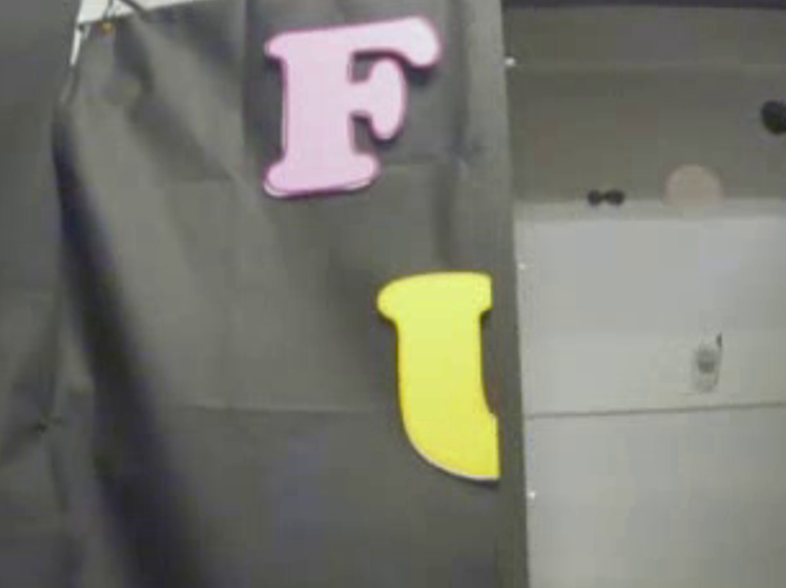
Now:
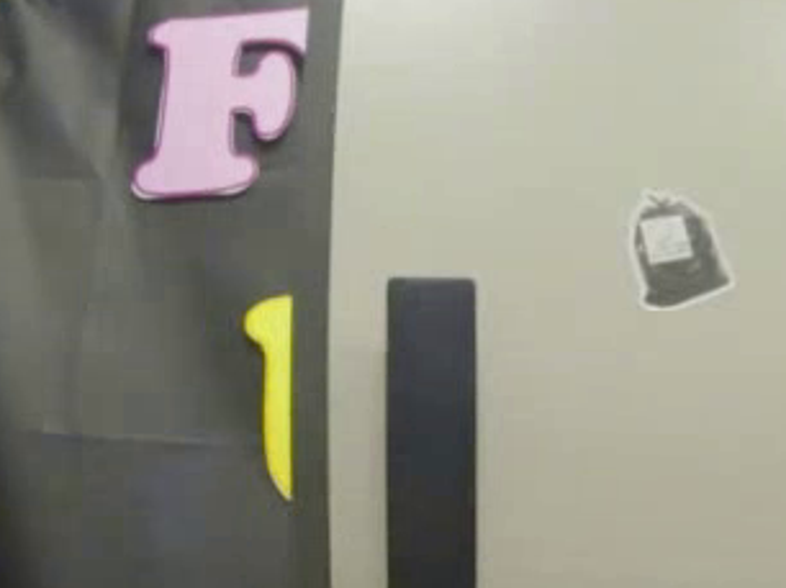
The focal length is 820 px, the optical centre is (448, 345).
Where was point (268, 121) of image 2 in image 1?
[384, 123]
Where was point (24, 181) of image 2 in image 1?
[165, 185]
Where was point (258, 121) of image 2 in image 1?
[374, 123]
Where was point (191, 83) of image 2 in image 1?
[309, 91]
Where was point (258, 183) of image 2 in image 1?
[379, 178]
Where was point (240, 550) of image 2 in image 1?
[387, 505]
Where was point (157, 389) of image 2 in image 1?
[304, 364]
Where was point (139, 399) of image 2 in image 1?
[291, 374]
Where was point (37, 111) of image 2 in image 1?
[169, 121]
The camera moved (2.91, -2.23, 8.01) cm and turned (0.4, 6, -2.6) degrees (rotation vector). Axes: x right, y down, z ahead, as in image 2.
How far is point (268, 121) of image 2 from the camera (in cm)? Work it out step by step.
Match in image 1: (384, 123)
Lens distortion: too large to triangulate
Depth ~ 70.0 cm
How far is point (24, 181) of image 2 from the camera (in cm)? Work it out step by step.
Match in image 1: (165, 185)
Lens distortion: too large to triangulate
Depth ~ 65.9 cm
